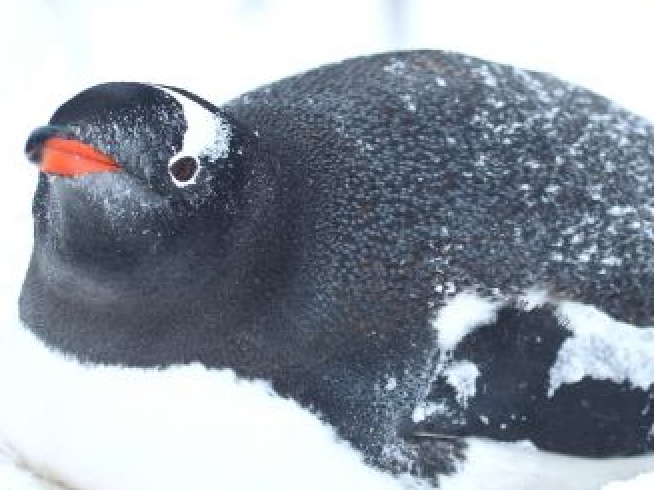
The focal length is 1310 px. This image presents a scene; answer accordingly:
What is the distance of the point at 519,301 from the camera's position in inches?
66.0

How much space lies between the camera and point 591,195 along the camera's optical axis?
1783 mm

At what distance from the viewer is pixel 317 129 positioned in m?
1.83

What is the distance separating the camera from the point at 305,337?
64.3 inches

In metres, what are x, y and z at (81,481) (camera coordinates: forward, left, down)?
(1.70, 0.32, 0.30)

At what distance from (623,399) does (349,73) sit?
0.64 metres

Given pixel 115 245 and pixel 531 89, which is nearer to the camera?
pixel 115 245

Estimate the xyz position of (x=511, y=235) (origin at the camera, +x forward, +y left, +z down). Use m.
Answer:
(1.72, -0.24, -0.01)

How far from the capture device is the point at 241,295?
65.2 inches

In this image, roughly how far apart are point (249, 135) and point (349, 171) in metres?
0.14

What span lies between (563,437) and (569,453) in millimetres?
28

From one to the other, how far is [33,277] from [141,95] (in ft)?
1.22

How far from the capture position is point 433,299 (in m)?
1.65

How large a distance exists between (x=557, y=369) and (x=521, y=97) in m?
0.44

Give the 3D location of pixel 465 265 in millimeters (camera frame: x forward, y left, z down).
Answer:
(1685, -178, 26)

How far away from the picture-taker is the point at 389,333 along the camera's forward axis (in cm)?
164

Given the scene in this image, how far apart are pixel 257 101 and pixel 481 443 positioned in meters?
0.64

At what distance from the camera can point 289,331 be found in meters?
1.64

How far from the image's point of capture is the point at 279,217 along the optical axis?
1.70 metres
